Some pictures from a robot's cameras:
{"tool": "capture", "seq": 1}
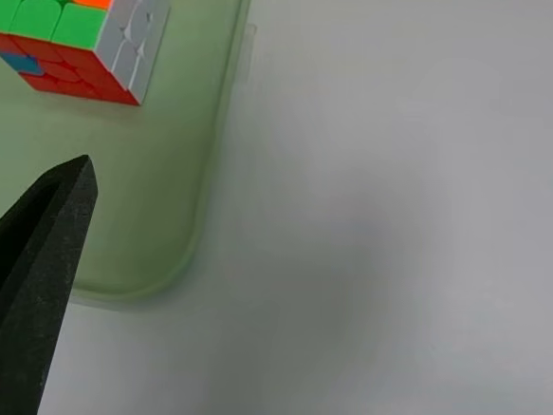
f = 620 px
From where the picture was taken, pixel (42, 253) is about nine centimetres away.
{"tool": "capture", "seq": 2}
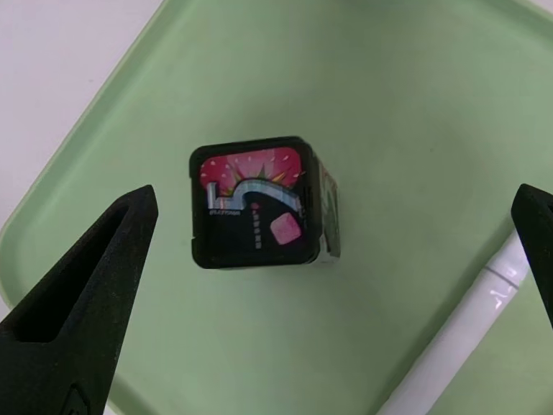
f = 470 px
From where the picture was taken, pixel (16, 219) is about twenty-six centimetres away.
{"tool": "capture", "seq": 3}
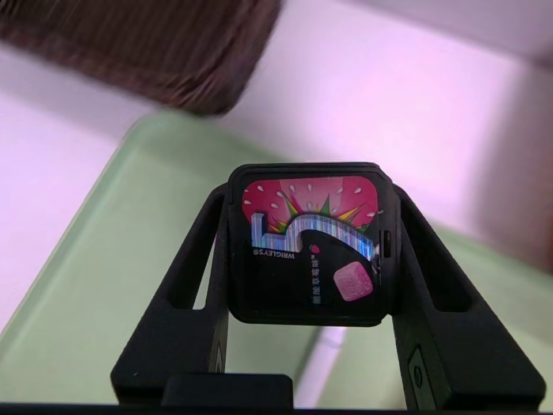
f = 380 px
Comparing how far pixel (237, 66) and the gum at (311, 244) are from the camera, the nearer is the gum at (311, 244).
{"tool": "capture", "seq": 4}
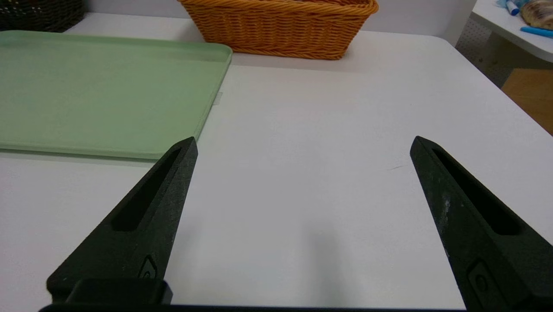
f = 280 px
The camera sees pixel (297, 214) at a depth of twenty-three centimetres.
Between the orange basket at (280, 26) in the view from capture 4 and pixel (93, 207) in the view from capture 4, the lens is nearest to pixel (93, 207) in the view from capture 4.
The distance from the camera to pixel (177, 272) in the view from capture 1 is twenty-six centimetres.
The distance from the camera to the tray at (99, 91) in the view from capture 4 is thirty-four centimetres.
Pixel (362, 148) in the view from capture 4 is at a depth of twenty-nine centimetres.
